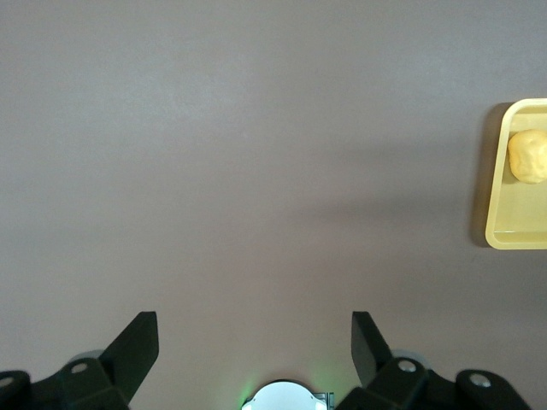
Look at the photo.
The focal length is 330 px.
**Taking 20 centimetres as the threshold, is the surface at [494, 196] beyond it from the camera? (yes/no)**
Yes

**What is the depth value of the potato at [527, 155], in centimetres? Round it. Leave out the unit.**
54

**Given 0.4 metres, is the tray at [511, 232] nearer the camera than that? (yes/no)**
No

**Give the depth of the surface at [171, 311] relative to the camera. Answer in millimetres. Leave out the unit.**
662

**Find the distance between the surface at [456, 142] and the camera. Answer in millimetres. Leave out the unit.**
569

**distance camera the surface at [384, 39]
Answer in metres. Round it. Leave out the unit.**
0.53

